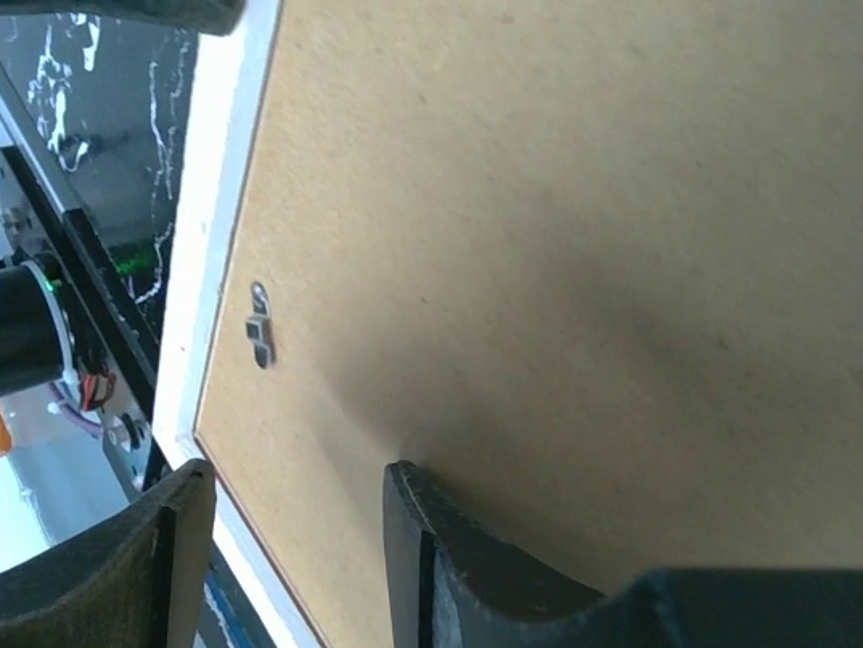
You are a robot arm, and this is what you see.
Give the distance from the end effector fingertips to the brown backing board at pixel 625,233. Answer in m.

0.082 meters.

